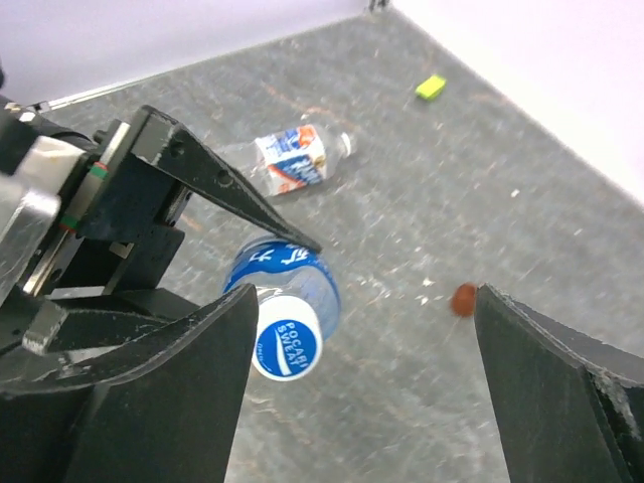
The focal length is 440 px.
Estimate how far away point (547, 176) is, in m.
0.63
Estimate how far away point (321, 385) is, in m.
0.43
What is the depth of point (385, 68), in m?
0.73
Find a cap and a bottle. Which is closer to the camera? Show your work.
Cap: at (288, 347), depth ≈ 17.5 cm
Bottle: at (291, 158), depth ≈ 50.9 cm
Compare the depths: 17.5 < 50.9
Closer to the camera: cap
